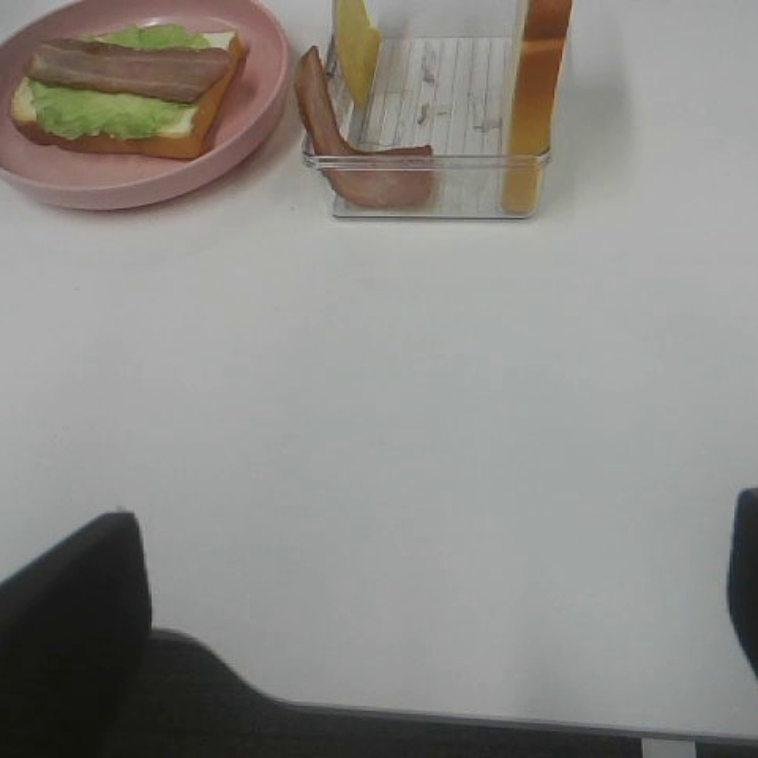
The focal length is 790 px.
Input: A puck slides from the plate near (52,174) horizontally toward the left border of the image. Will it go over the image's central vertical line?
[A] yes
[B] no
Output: [B] no
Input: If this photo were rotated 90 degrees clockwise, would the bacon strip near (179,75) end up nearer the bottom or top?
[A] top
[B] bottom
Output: [A] top
